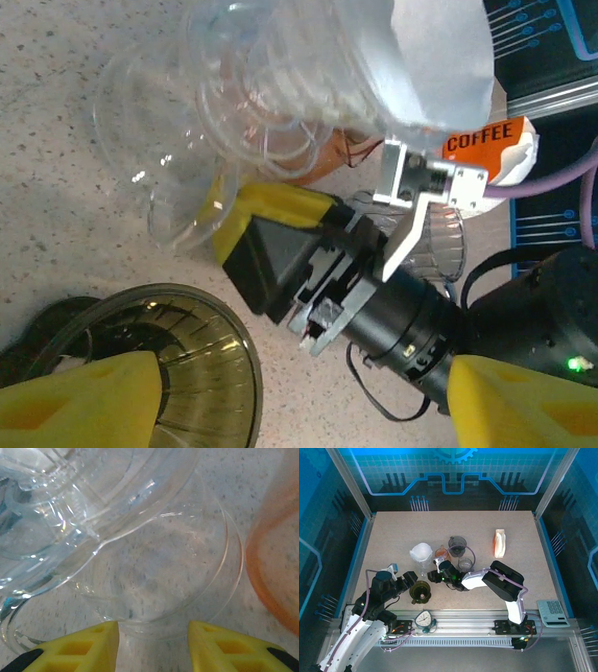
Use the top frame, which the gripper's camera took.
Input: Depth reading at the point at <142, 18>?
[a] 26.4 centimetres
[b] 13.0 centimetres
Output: [a] 26.4 centimetres
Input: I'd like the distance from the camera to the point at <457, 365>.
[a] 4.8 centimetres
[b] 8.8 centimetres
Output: [b] 8.8 centimetres
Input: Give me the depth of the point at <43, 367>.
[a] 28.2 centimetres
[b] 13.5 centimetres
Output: [b] 13.5 centimetres
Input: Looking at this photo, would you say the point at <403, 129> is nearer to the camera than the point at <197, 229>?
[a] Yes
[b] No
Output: [a] Yes
